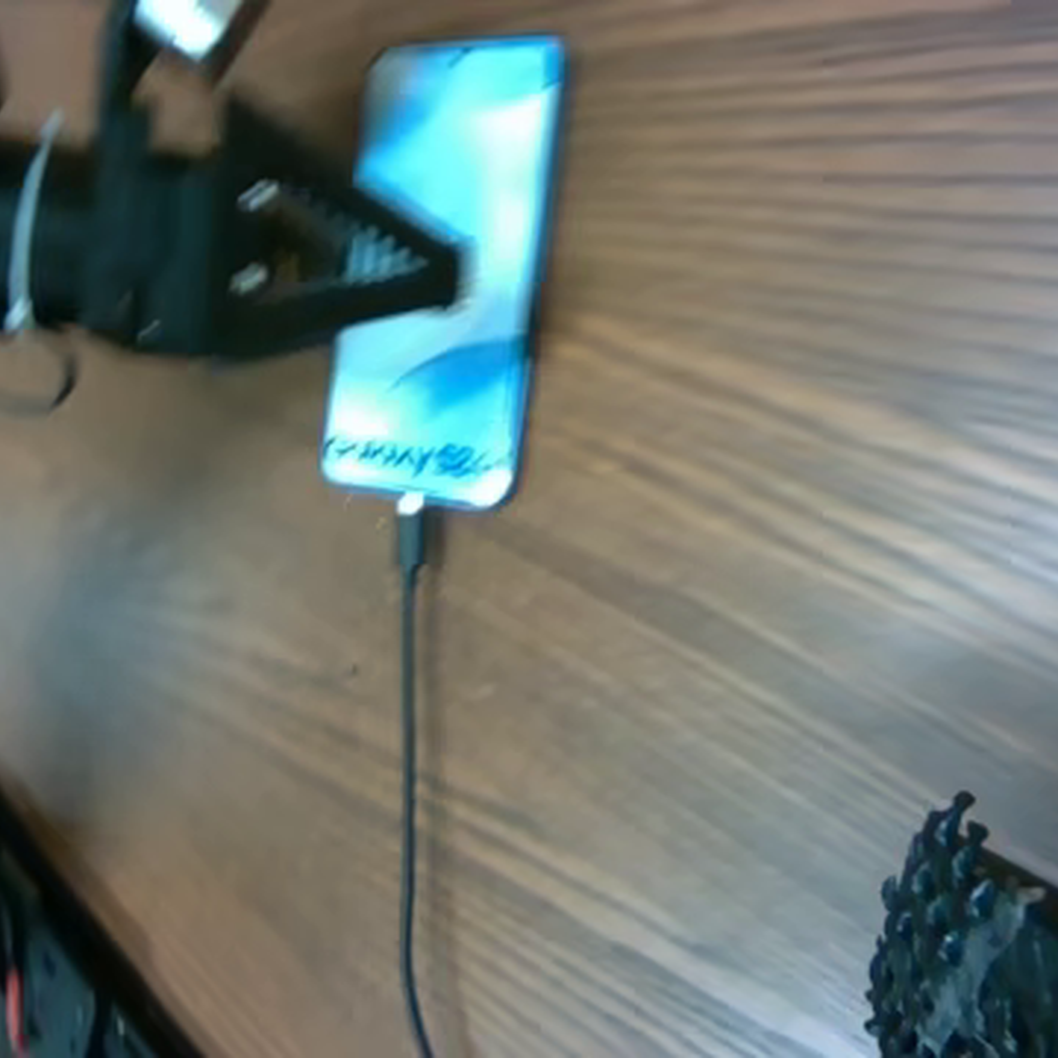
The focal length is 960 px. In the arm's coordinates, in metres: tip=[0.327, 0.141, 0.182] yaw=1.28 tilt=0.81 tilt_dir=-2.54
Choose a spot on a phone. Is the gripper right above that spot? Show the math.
Phone: at (424, 436)
Where the gripper would land: (920, 688)
Offset right in the image ≈ -0.165 m
Offset up in the image ≈ 0.078 m
Image right, in the arm's axes = (cos(yaw), sin(yaw)) = (cos(1.28), sin(1.28)) = (0.287, 0.958)
Image up, in the arm's axes = (-sin(yaw), cos(yaw)) = (-0.958, 0.287)
Move = offset right × image right + offset up × image up = -0.165 × (0.287, 0.958) + 0.078 × (-0.958, 0.287) = (-0.122, -0.136) m
New position = tip + move = (0.327, 0.141) + (-0.122, -0.136) = (0.205, 0.005) m
Length of the move = √((-0.122)² + (-0.136)²) = 0.183 m
Lined up (within 0.02 m)? 0.183 ≥ 0.02, so no
